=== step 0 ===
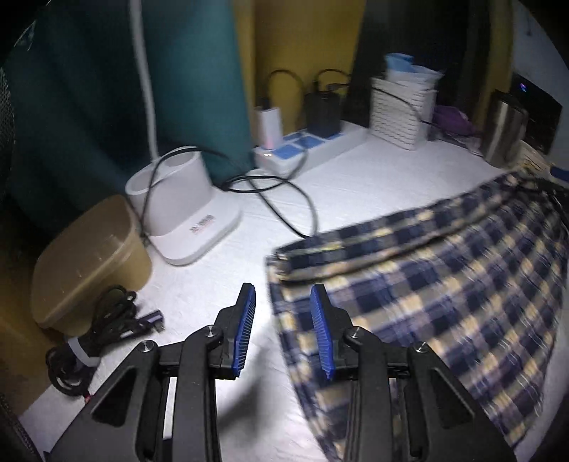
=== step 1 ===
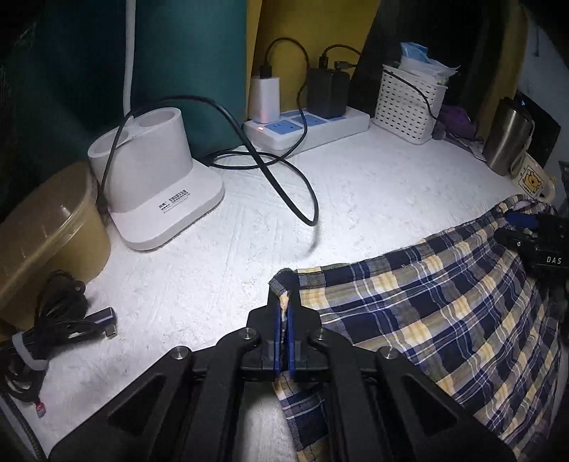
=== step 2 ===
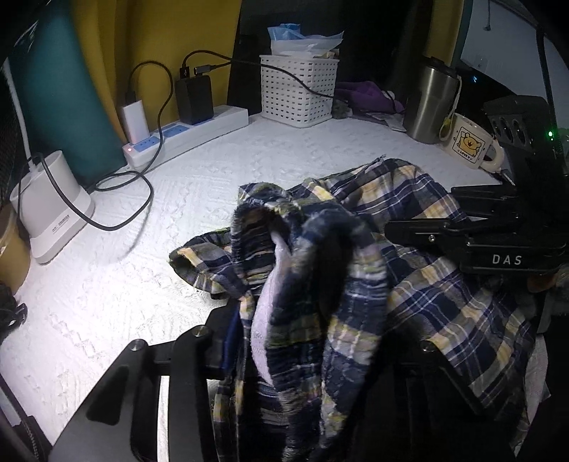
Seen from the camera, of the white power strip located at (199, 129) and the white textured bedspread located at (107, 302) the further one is the white power strip.
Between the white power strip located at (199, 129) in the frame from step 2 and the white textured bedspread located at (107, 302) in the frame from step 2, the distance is 0.235 m.
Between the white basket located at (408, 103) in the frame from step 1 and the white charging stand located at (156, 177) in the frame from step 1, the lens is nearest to the white charging stand.
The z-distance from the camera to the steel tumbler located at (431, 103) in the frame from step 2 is 0.263 m.
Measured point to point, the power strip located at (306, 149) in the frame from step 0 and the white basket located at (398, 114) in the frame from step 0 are 0.185 m apart.
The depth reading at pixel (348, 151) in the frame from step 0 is 0.319 m.
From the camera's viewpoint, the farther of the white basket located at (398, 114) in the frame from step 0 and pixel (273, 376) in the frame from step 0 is the white basket located at (398, 114) in the frame from step 0.
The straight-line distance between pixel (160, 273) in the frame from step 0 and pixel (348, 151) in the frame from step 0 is 0.311 m.
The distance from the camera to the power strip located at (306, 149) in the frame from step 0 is 0.279 m.
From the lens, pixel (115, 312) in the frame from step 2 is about 0.111 m away.
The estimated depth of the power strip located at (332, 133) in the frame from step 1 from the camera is 0.256 m.
